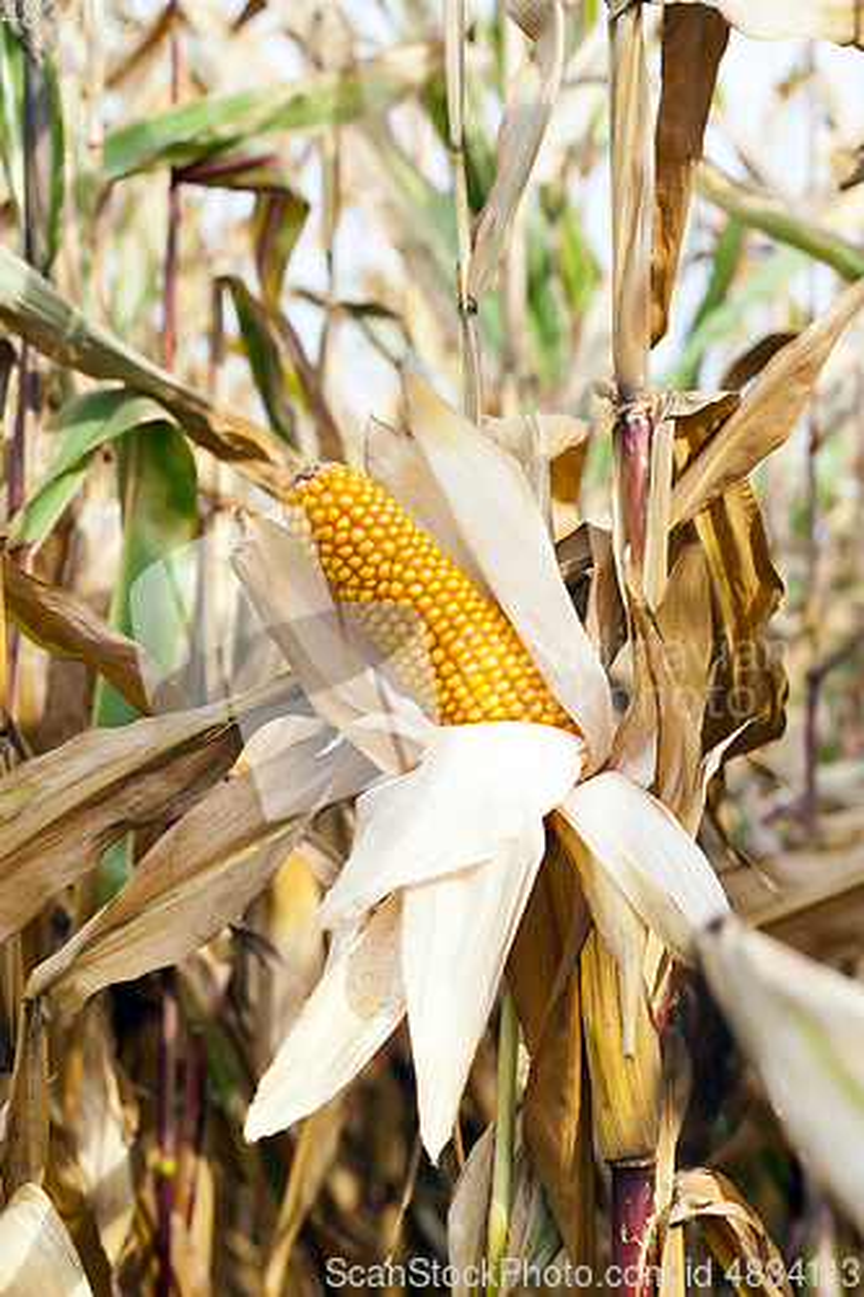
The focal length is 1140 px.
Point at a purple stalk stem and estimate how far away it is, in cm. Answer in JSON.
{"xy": [636, 473], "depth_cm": 45.6}
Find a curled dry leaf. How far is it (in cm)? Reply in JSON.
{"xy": [193, 878], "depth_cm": 45.3}
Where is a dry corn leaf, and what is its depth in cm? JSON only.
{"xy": [681, 138], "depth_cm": 48.7}
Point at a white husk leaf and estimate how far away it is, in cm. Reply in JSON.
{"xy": [455, 808], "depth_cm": 39.2}
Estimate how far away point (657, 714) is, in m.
0.43
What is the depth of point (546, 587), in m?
0.44
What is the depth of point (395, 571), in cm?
43.2
